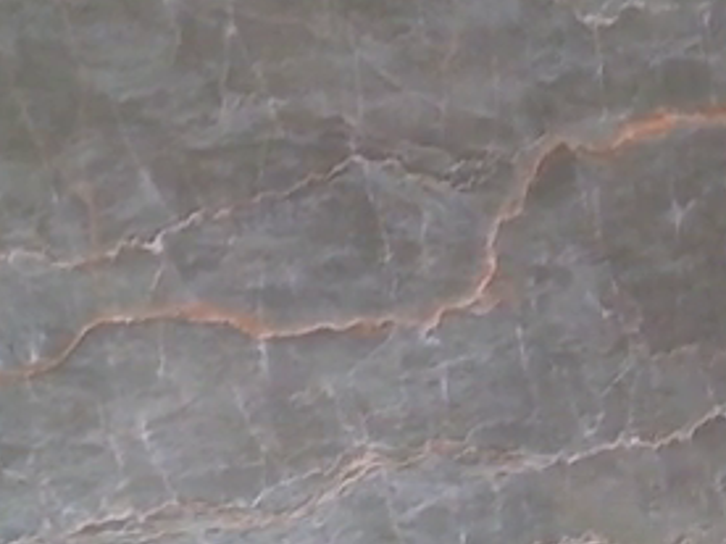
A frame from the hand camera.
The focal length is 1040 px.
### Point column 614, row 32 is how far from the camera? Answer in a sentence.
Point column 614, row 32 has a depth from the camera of 264 mm.

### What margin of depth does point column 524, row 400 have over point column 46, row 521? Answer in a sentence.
In this image, point column 524, row 400 is behind point column 46, row 521 by roughly 52 mm.

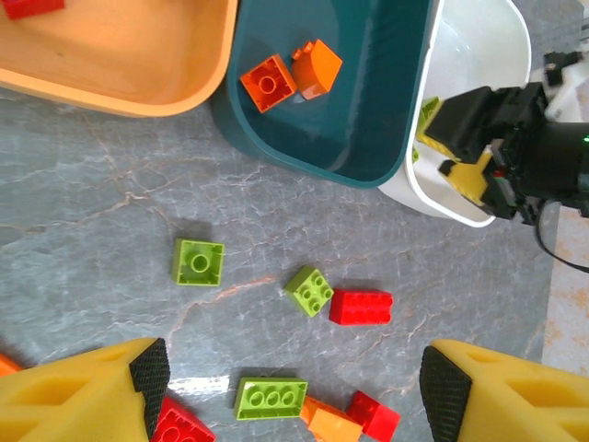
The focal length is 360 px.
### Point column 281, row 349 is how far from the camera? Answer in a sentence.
Point column 281, row 349 has a depth from the camera of 326 mm.

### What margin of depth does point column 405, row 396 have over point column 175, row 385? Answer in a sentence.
In this image, point column 405, row 396 is behind point column 175, row 385 by roughly 139 mm.

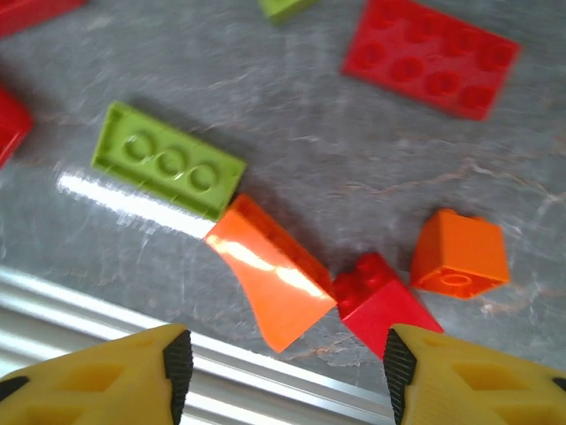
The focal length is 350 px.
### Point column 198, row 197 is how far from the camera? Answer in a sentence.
Point column 198, row 197 has a depth from the camera of 164 mm.

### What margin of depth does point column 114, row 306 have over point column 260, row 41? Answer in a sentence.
In this image, point column 114, row 306 is behind point column 260, row 41 by roughly 38 mm.

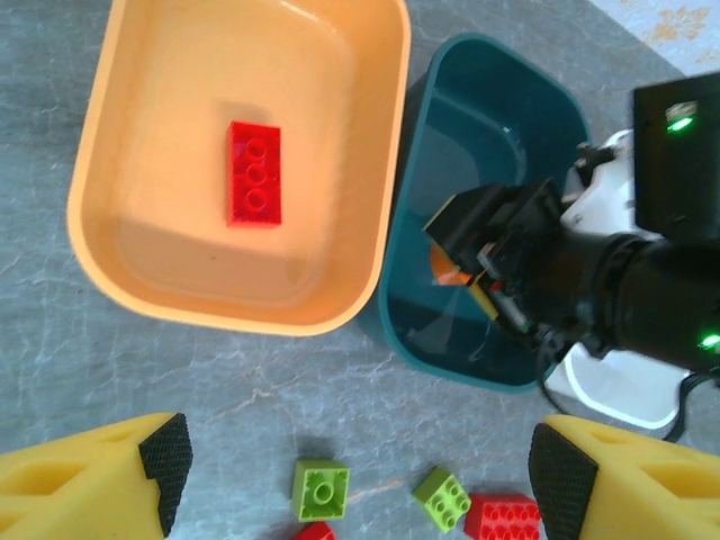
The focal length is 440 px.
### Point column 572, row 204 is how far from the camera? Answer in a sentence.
Point column 572, row 204 has a depth from the camera of 265 mm.

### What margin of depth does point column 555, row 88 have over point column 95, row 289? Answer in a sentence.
In this image, point column 555, row 88 is behind point column 95, row 289 by roughly 89 mm.

